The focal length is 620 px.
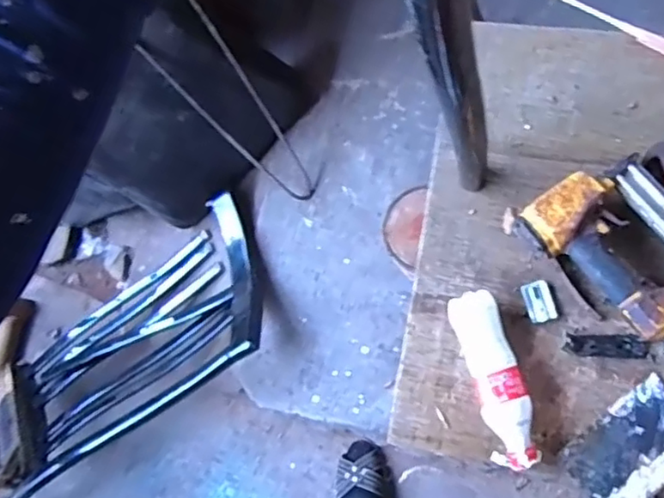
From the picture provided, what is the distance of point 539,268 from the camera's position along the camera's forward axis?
2.333ft

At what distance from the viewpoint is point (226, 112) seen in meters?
1.316

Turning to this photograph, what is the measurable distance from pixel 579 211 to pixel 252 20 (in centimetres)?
96.2

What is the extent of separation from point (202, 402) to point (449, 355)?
0.871 metres

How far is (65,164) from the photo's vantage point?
236 millimetres

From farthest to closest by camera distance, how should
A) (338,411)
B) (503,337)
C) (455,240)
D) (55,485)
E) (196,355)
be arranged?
(55,485) > (196,355) > (338,411) > (455,240) > (503,337)

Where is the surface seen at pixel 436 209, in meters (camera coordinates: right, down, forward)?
(0.134, -0.051, 0.767)

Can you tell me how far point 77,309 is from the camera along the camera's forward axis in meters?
1.724

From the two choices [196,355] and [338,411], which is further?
[196,355]

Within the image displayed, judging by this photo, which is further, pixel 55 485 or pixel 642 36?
pixel 55 485

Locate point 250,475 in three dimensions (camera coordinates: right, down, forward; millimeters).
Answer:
(-164, 484, 1400)

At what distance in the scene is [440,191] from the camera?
76.6 cm

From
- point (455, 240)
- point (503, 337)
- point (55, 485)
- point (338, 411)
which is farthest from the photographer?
point (55, 485)

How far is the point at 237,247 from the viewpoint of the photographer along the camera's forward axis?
4.340 ft

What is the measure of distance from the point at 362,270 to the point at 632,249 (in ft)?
2.178

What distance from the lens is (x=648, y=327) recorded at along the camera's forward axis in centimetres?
61.0

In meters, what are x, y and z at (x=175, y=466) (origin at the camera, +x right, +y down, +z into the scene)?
(-0.332, 0.478, 1.464)

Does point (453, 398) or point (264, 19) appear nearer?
point (453, 398)

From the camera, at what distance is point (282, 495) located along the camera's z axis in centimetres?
137.0

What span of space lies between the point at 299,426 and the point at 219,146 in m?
0.618

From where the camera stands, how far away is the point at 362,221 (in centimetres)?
133.5

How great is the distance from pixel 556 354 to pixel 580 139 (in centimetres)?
26.7

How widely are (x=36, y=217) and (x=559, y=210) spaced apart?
54.3 cm
